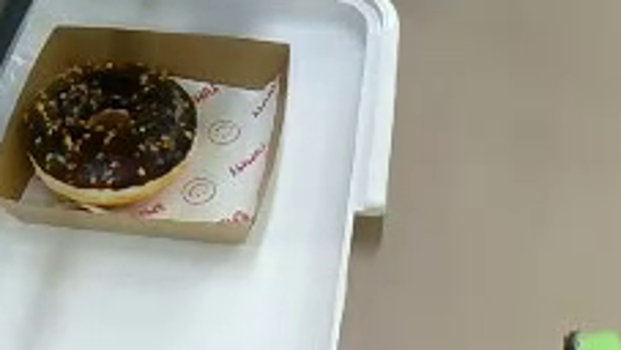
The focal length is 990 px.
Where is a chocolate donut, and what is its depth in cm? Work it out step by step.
Location: (113, 124)
Edge pixels: (28, 135), (195, 135)
Size in the image = 195 - 28 = 167 px
True size ≈ 9.3 cm
Depth = focal length × true size / size in the image = 990 × 9.3 / 167 = 55.1 cm
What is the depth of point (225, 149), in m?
0.551
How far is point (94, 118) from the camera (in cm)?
54.9
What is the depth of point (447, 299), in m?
0.502
